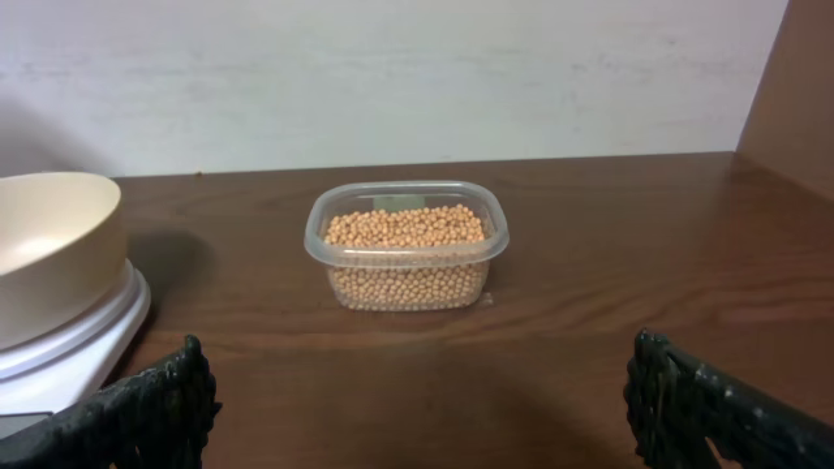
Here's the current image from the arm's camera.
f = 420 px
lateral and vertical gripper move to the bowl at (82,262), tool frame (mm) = left: 215, down: 59
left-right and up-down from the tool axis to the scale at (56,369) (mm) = left: 235, down: 125
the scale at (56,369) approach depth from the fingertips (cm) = 13.9
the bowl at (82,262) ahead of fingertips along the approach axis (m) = 0.165
